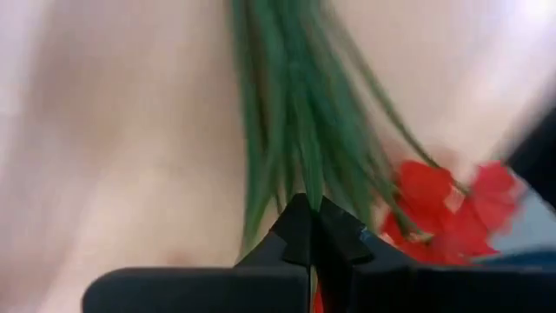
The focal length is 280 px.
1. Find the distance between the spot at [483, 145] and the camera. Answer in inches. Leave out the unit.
5.2
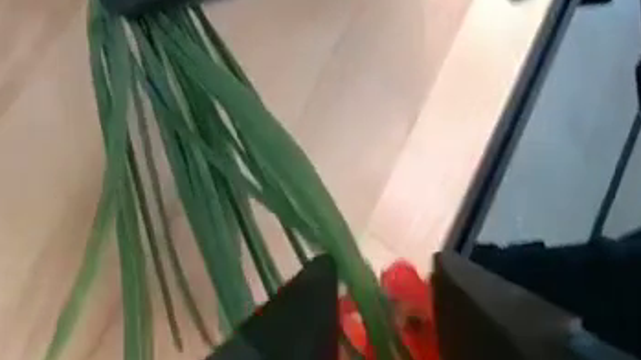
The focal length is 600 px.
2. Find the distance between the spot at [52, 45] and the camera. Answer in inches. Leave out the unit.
5.4
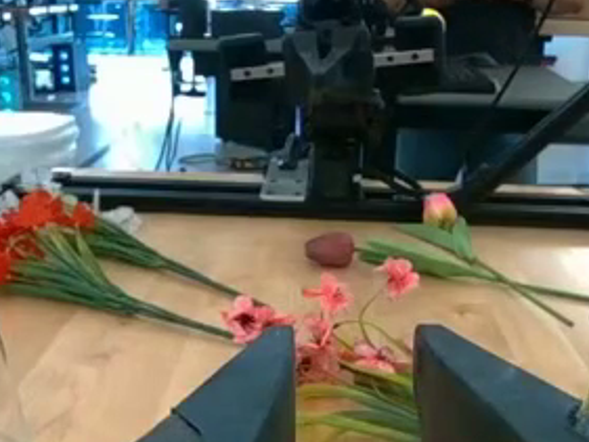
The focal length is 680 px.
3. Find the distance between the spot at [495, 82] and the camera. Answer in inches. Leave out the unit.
56.6
